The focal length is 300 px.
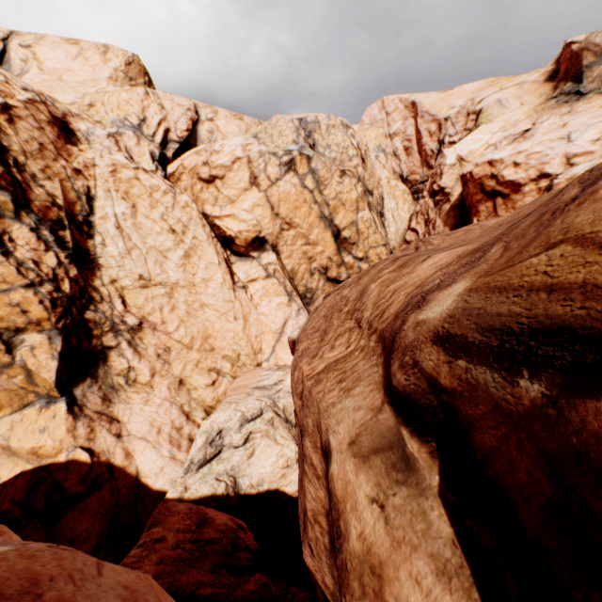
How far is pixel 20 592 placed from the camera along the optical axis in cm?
299

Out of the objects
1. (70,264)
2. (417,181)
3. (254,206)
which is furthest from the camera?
(417,181)

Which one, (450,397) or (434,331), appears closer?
(450,397)

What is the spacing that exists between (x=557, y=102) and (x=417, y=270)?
109 feet

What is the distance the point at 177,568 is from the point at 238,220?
22044 millimetres

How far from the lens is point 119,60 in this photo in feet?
150

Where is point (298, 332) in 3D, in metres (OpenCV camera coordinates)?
(-0.08, 1.01, 9.65)

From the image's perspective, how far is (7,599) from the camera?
286cm

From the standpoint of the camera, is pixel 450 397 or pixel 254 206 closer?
pixel 450 397

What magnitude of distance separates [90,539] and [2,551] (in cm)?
1178

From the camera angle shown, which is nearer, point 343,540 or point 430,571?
point 430,571

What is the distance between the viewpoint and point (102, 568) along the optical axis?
379cm

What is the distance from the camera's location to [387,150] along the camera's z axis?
1710 inches

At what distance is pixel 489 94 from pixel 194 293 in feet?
118

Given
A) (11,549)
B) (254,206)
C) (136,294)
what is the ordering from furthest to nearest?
(254,206) → (136,294) → (11,549)

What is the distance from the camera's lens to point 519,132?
26.7m

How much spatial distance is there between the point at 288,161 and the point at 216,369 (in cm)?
1877

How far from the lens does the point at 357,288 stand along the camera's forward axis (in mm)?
7332

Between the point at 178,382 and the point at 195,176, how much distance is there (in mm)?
16870

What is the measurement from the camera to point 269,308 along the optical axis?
2488 centimetres

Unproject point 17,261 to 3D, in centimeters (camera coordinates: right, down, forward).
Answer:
(-1285, -181, 1364)

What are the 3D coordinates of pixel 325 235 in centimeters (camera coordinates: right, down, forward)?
(241, -632, 2908)

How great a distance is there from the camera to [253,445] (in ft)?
54.1
